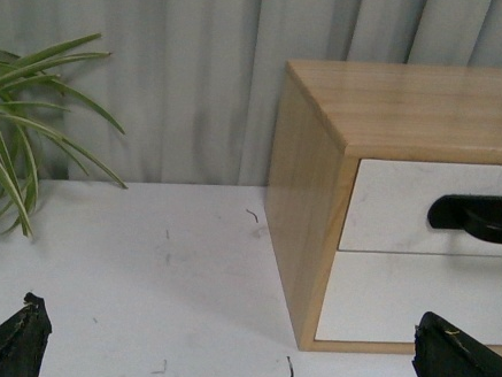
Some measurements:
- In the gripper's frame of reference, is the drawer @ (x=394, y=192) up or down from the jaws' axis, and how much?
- 8.5 cm down
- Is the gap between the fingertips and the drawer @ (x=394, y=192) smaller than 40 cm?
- yes
